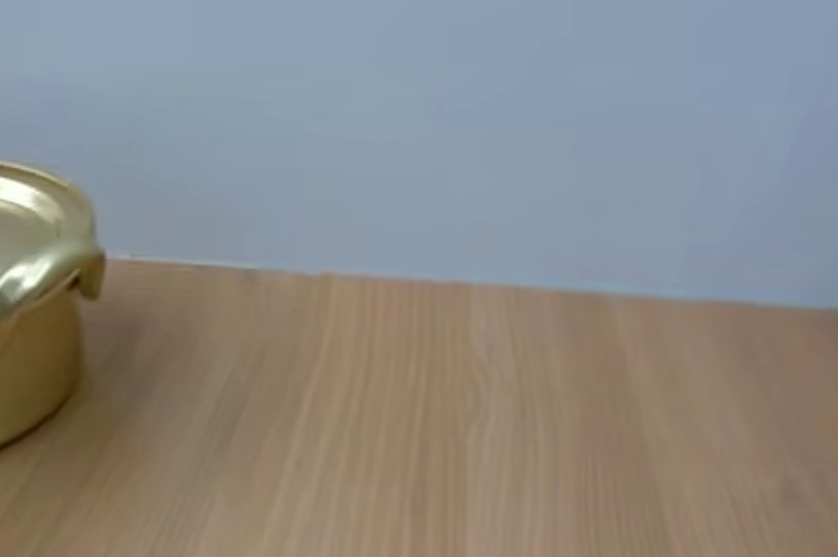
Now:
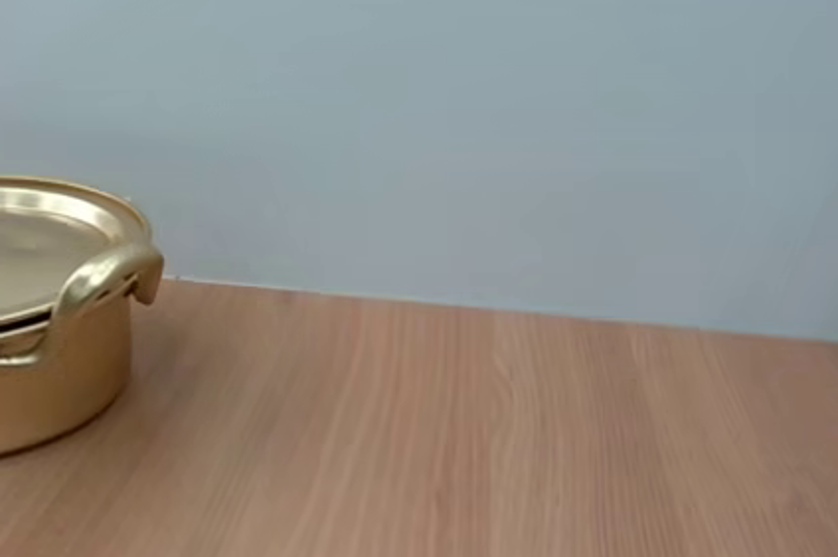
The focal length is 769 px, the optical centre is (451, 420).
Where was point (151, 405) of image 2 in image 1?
[105, 404]
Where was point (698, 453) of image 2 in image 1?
[685, 438]
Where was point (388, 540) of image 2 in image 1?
[359, 549]
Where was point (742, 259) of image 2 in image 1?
[730, 226]
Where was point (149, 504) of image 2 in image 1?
[104, 517]
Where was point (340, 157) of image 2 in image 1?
[300, 125]
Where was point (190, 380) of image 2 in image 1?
[148, 374]
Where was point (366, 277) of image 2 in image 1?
[334, 253]
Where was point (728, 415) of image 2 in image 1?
[716, 395]
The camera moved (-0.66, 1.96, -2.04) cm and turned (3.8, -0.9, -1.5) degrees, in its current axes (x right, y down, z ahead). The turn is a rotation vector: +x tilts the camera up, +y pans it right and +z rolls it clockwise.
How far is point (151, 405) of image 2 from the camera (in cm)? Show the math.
Match in image 1: (105, 404)
Lens distortion: small
Without the rotation = (105, 404) rotated by (-3.8, 0.9, 1.5) degrees = (119, 446)
Disparity in y = 446 - 405 = 41 px
Pixels from centre = 446 - 420 = 26 px
Depth = (focal length * move down - pixels from centre * move ahead) / disparity = (769 * 1.96 - 26 * (-2.04)) / 41 = (1507.24 - (-53.04)) / 41 = 1560.28 / 41 = 38.1 cm
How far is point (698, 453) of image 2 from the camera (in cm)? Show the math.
Match in image 1: (685, 438)
Lens distortion: small
Without the rotation = (685, 438) rotated by (-3.8, 0.9, 1.5) degrees = (698, 496)
Disparity in y = 496 - 453 = 43 px
Pixels from centre = 496 - 420 = 76 px
Depth = (focal length * move down - pixels from centre * move ahead) / disparity = (769 * 1.96 - 76 * (-2.04)) / 43 = (1507.24 - (-155.04)) / 43 = 1662.28 / 43 = 38.7 cm
